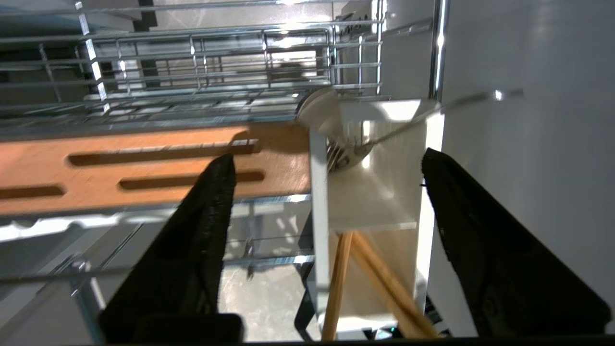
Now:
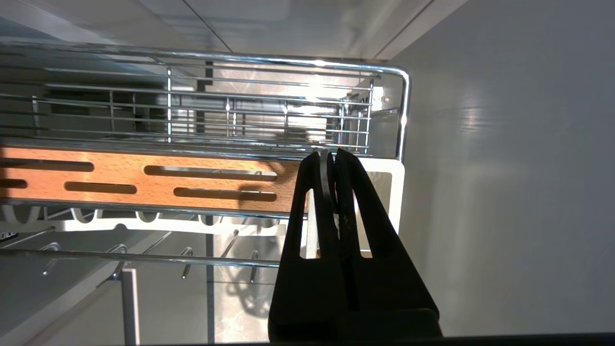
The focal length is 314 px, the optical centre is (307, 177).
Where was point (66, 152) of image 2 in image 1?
out of view
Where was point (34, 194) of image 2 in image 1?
out of view
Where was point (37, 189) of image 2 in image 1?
out of view
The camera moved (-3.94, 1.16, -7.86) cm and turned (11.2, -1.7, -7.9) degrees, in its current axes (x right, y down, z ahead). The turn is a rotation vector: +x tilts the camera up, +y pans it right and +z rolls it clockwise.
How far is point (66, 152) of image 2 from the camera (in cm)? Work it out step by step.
Same point in image 1: out of view, so can't triangulate
Estimated depth ≈ 27.4 cm
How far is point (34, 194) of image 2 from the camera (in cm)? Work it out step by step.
Same point in image 1: out of view, so can't triangulate
Estimated depth ≈ 28.1 cm
